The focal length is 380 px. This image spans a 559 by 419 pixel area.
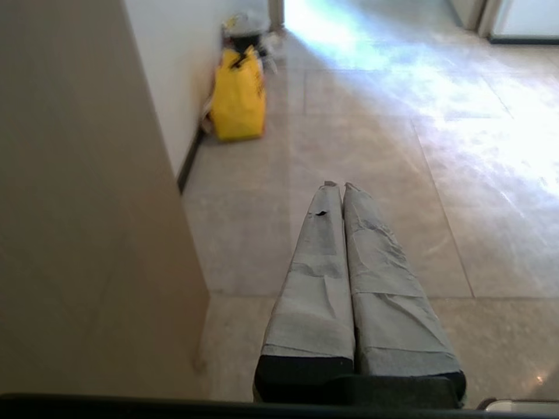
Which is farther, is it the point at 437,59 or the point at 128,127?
the point at 437,59

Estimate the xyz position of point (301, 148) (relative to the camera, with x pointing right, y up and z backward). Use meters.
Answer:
(0.077, 0.212, -1.313)

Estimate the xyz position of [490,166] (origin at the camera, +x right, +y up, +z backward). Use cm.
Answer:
(69.9, 14.2, -120.4)

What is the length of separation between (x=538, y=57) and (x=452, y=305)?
1.69 meters

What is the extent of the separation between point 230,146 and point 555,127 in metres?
1.23

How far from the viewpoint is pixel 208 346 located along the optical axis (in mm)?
795

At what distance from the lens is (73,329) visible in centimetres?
28.8

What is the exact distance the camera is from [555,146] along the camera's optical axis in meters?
1.28

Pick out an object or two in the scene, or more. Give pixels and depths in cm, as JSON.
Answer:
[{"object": "floor", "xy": [455, 175], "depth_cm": 118.0}]

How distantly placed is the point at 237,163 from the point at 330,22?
4.819ft

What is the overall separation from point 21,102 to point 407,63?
6.168 ft

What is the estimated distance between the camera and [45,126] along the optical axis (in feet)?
0.86

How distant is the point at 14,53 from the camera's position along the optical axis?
0.24 m

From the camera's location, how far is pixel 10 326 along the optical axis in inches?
8.93

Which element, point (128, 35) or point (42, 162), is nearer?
point (42, 162)

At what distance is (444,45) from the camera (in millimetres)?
1973

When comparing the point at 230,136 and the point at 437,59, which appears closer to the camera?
the point at 230,136

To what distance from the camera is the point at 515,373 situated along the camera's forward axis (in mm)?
718
